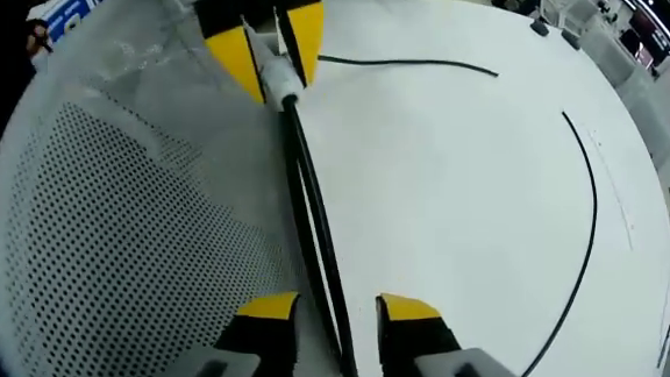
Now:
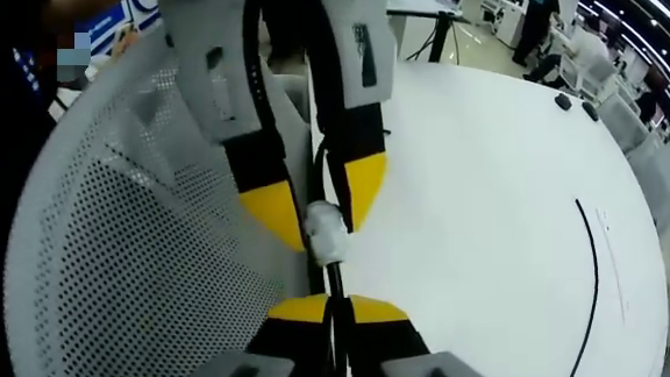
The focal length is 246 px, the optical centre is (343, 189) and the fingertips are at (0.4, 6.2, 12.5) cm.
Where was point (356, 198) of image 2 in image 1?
[301, 43]
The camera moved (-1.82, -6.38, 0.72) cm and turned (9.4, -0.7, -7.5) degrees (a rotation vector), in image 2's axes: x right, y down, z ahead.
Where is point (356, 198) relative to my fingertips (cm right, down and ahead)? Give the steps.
Same point in image 1: (301, 43)
Lens distortion: too large to triangulate
Depth ≈ 11.0 cm
Right of the camera = (x - centre x) · depth / focal length = (356 - 343) · 11.0 / 246 = 0.6 cm
Down from the camera = (y - centre y) · depth / focal length = (198 - 189) · 11.0 / 246 = 0.4 cm
Offset = (right, down, depth) - fingertips = (0.6, 0.4, 11.0) - (0.4, 6.2, 12.5) = (0.2, -5.8, -1.5) cm
Between the fingers? no
